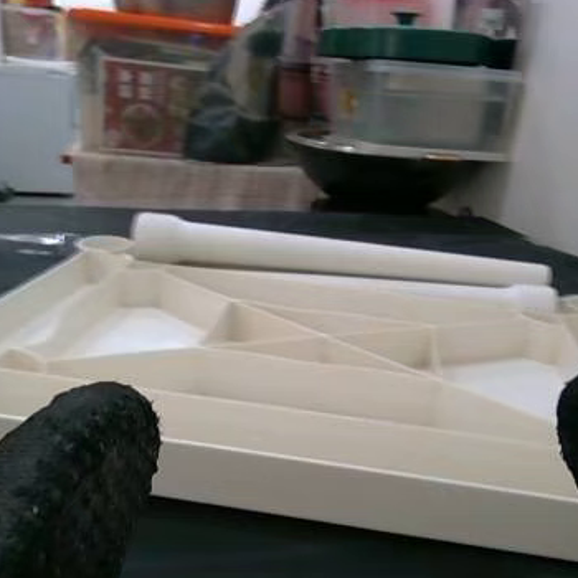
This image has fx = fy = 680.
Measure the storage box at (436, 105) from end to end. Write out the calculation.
Real size ≈ 30.7 cm
Edge pixels: (331, 97), (510, 112)
Apparent size = √((510 − 331)² + (112 − 97)²) = 180 px
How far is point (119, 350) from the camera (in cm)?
47.2
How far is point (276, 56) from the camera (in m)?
1.303
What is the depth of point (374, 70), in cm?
100.6
